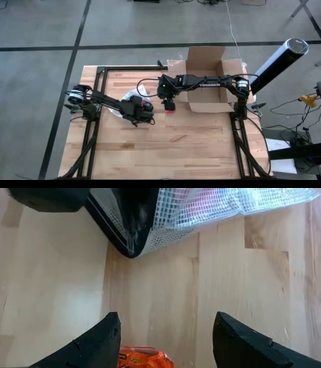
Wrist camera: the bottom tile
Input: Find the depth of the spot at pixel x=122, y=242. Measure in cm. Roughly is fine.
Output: 22cm
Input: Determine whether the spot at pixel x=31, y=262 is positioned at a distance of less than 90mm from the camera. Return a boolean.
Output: false
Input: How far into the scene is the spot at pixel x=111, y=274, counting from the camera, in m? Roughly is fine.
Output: 0.22m
